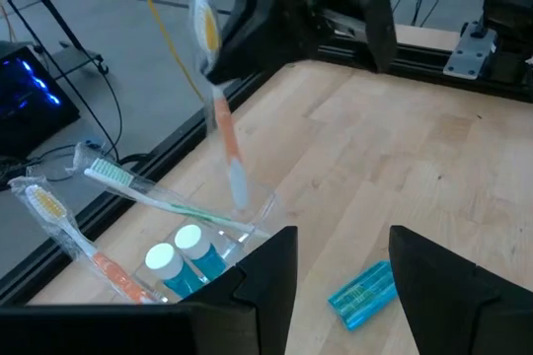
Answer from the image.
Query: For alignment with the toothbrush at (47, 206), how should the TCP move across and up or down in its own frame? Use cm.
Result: 19.4 to the left, 3.7 down
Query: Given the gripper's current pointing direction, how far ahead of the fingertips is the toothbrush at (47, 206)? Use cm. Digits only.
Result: 10.3
